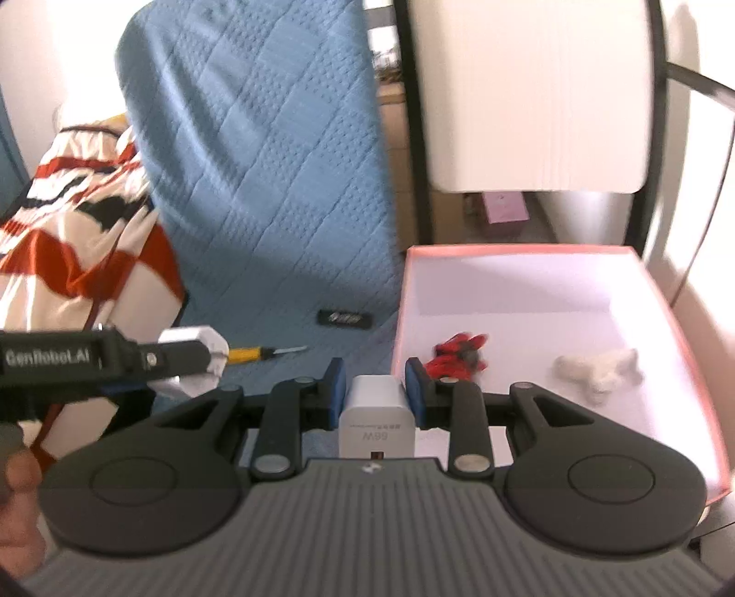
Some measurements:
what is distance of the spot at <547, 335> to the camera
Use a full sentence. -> The distance from the camera to the spot at <547, 335> is 39.1 centimetres.
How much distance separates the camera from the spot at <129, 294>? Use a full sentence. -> The depth of the spot at <129, 294> is 39.5 centimetres.
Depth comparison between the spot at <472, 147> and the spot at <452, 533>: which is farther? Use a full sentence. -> Of the spot at <472, 147> and the spot at <452, 533>, the one farther from the camera is the spot at <472, 147>.
